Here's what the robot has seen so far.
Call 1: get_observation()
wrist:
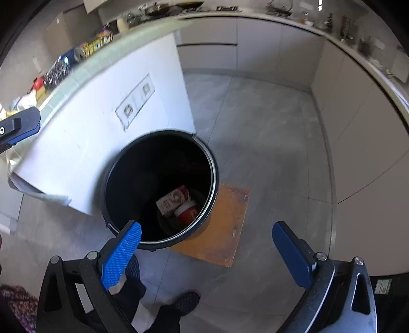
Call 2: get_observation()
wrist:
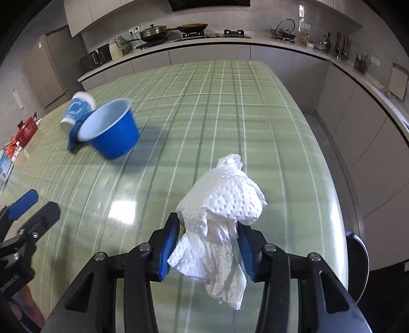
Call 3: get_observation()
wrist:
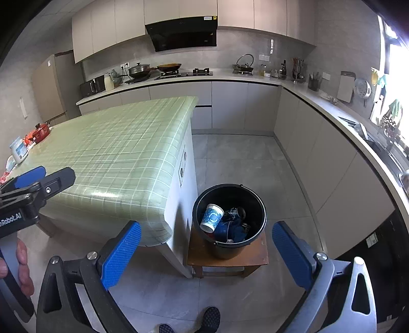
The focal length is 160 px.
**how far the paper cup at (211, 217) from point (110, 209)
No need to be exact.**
In the real scene, the paper cup at (211, 217) and point (110, 209) are separated by 33 cm, point to point.

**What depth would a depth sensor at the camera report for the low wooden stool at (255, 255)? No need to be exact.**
In camera coordinates, the low wooden stool at (255, 255) has a depth of 59 cm.

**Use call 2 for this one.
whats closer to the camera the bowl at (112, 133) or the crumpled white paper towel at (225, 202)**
From the camera's viewpoint, the closer of the bowl at (112, 133) and the crumpled white paper towel at (225, 202) is the crumpled white paper towel.

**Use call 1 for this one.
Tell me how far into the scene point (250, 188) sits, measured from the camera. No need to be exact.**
Point (250, 188) appears at a camera distance of 92 cm.

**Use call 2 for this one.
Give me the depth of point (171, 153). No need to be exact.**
Point (171, 153) appears at a camera distance of 17 cm.

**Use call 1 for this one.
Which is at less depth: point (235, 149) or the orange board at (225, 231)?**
Point (235, 149) and the orange board at (225, 231) differ in depth, and the closer of them is the orange board at (225, 231).

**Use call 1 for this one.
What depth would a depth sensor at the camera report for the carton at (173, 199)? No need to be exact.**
In camera coordinates, the carton at (173, 199) has a depth of 44 cm.

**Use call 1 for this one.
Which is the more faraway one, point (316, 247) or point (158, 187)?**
Depth comparison of point (316, 247) and point (158, 187): the farther is point (316, 247).

